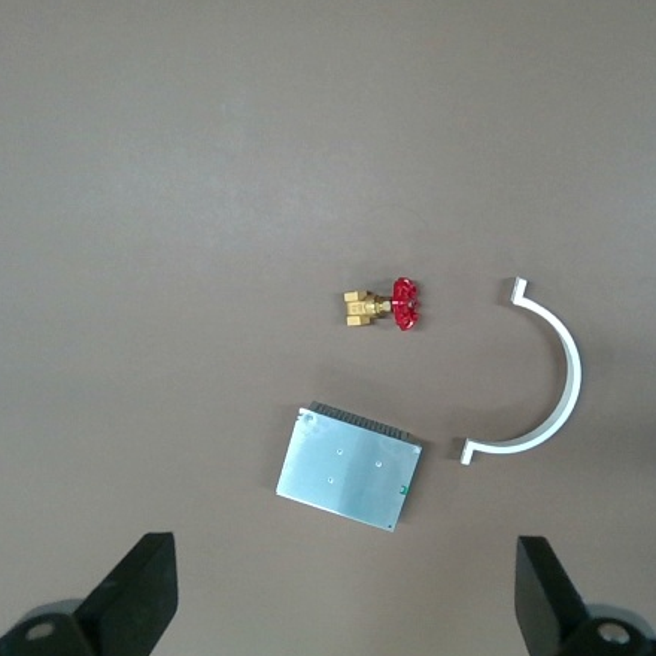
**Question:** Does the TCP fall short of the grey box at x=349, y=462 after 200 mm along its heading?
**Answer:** Yes.

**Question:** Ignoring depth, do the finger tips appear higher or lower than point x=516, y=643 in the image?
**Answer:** Higher.

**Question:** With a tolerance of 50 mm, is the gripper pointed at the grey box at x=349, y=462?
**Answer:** No.

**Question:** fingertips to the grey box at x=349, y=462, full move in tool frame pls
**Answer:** Left by 24 mm / down by 92 mm / forward by 422 mm.

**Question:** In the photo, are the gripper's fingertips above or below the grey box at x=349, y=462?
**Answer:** Below.

